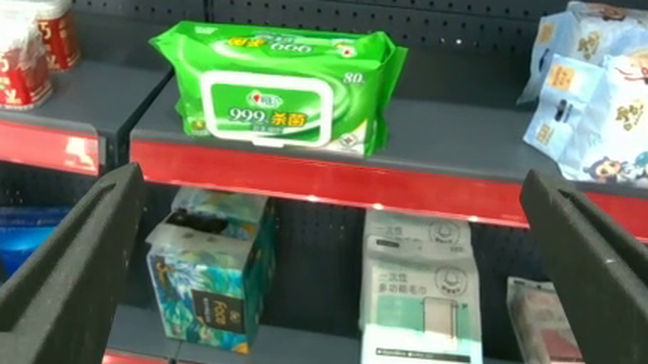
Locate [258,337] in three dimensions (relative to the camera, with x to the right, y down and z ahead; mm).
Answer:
(-100, 239, 739)

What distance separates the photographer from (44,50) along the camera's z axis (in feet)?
1.581

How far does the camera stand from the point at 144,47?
623 millimetres

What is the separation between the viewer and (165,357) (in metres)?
0.684

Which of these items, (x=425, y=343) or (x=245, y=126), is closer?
(x=245, y=126)

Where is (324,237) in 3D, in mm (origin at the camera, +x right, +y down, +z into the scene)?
(0, 103, 906)

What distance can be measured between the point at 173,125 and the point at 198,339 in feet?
1.196

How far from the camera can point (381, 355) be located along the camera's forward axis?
690 mm

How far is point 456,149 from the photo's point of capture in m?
0.497

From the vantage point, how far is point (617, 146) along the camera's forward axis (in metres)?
0.439

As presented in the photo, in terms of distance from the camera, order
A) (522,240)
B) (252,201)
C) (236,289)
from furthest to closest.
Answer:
(522,240) > (252,201) > (236,289)

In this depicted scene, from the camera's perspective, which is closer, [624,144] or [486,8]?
[624,144]

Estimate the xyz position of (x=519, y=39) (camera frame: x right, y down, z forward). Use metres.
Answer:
(0.256, -0.186, 0.669)

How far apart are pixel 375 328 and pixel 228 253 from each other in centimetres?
24.4

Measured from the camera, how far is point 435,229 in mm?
818

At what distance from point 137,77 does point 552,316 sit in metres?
0.704

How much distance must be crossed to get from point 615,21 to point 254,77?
380 mm

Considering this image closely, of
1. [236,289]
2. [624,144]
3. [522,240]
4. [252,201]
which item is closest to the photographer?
[624,144]

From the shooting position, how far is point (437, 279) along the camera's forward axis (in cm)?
74.6

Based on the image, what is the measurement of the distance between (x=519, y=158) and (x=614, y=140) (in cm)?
8.3

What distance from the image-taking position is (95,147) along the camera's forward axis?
0.461 meters

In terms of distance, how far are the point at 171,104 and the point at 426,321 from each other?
46.5 cm

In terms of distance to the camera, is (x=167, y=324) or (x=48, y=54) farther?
(x=167, y=324)
